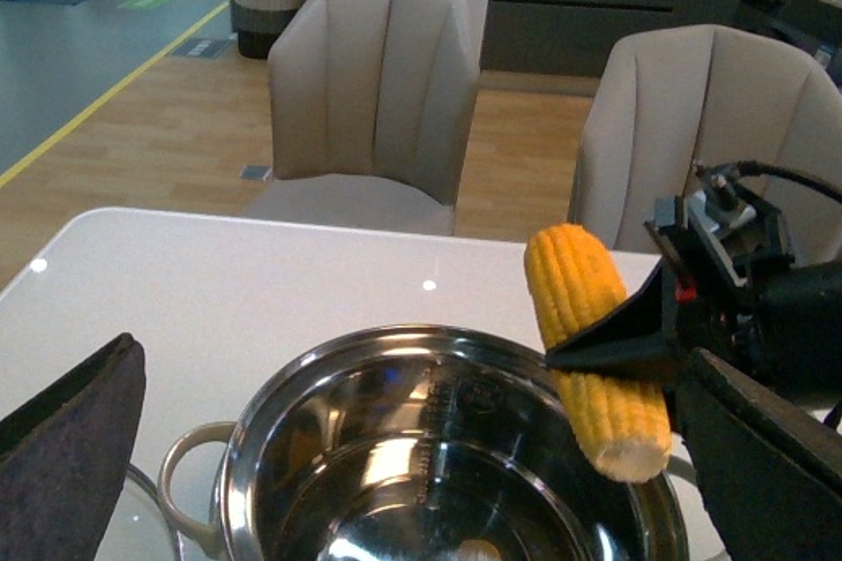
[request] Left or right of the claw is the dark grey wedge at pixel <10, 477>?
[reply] left
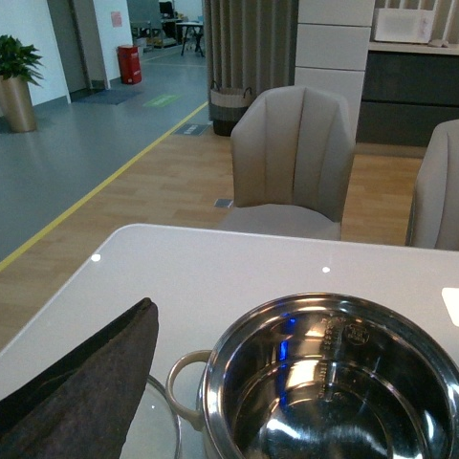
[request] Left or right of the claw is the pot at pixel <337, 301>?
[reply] right
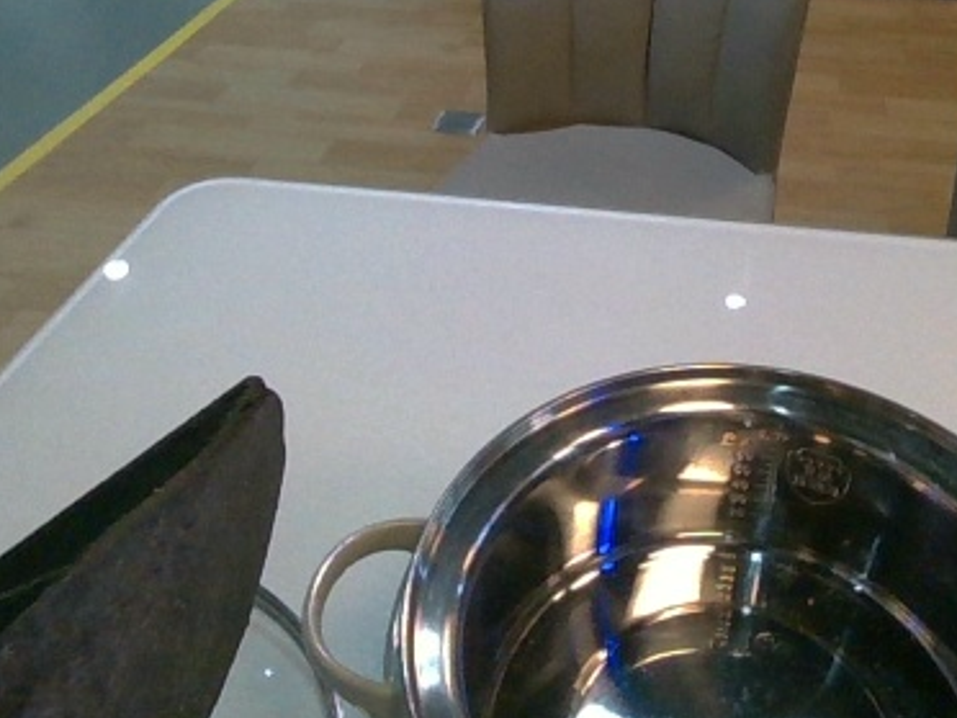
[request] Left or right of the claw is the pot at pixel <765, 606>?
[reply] right
